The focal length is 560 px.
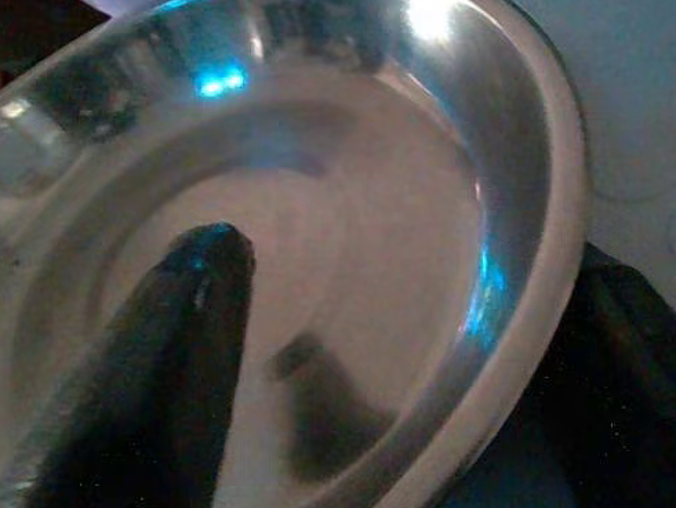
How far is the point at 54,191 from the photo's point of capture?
0.180 m

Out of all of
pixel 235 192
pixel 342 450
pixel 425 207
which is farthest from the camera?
pixel 235 192

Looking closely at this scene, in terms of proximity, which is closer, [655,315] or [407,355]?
[655,315]

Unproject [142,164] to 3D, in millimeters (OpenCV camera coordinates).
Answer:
(-62, -29, 182)

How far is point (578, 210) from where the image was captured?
0.239 ft

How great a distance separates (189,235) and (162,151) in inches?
3.99

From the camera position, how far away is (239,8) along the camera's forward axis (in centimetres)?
17.0

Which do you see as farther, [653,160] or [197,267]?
[653,160]

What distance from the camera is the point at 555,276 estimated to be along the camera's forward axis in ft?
0.219

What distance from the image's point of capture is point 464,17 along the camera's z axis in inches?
4.58

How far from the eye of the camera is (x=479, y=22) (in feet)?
0.367

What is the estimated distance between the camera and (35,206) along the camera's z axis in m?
0.177

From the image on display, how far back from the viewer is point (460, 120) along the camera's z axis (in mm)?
126

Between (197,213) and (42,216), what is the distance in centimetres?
5.1

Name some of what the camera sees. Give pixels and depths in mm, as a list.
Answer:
- plate (338, 178): 144 mm

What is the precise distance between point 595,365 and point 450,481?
23mm

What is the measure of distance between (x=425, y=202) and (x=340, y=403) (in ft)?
0.154

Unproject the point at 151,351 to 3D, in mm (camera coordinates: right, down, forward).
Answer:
(-21, 11, 65)
